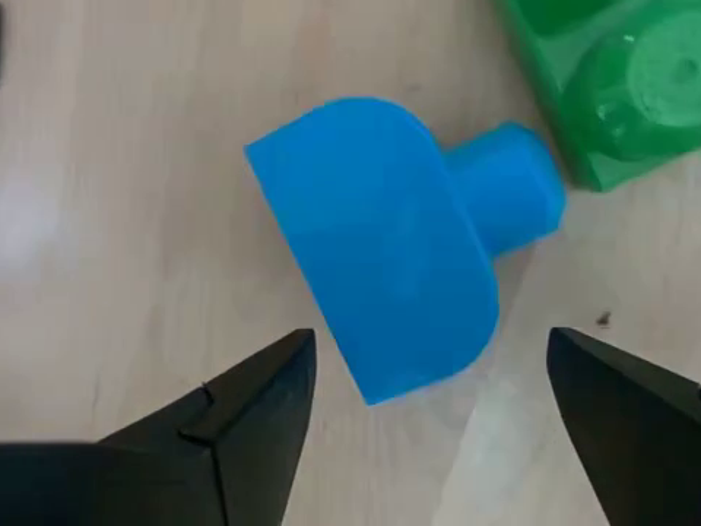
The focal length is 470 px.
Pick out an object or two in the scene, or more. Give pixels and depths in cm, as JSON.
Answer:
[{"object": "small blue plastic block", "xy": [376, 241], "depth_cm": 9.4}, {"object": "green block", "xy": [637, 81], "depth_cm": 7.8}]

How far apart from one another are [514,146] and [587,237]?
41 mm

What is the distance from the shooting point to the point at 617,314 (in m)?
0.12

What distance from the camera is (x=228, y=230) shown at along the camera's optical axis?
140mm

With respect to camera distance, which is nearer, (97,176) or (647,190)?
(647,190)

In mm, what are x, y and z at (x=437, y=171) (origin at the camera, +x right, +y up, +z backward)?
(17, 18, -90)

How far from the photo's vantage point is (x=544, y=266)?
0.12 metres

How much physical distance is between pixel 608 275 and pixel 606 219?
0.56 inches

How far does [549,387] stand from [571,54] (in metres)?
0.08

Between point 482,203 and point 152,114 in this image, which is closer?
point 482,203

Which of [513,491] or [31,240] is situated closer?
[513,491]

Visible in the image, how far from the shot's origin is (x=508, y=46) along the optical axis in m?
0.11

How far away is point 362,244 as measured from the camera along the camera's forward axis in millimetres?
95

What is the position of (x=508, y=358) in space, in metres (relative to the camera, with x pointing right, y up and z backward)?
(0.044, -0.026, -0.126)

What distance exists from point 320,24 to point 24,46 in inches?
3.62

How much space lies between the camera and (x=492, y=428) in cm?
13.1

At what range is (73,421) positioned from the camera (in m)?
0.17

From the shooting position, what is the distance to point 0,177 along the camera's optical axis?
157 mm
